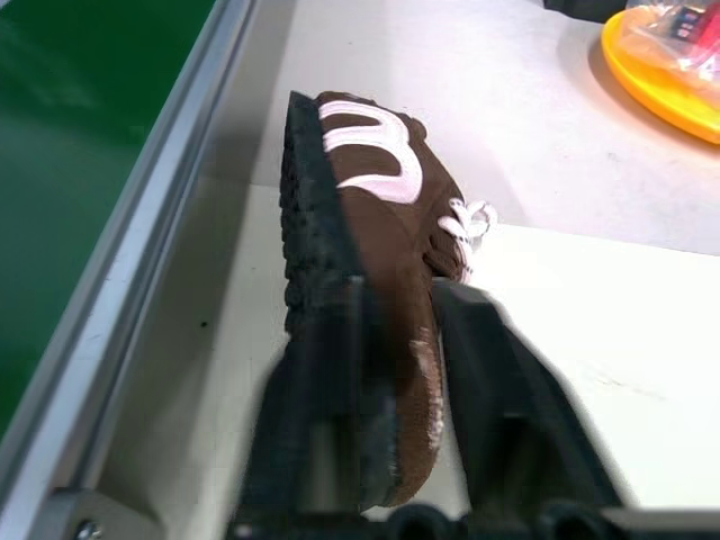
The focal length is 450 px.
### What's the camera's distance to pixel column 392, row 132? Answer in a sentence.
Seen from the camera, pixel column 392, row 132 lies at a depth of 14.7 cm.

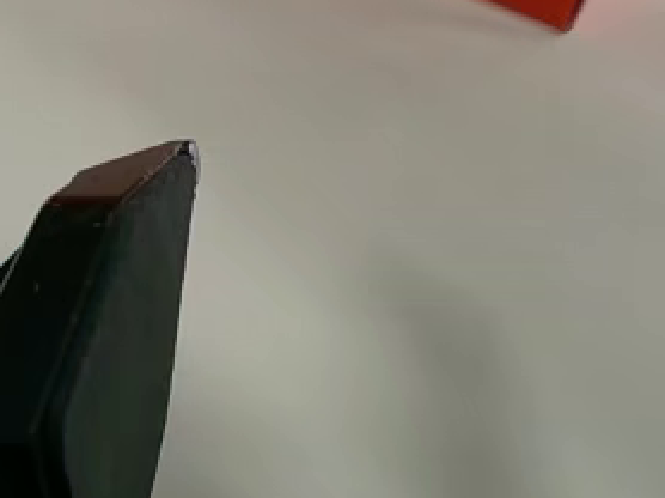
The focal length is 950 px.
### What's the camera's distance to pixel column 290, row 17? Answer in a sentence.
Seen from the camera, pixel column 290, row 17 lies at a depth of 19.5 cm.

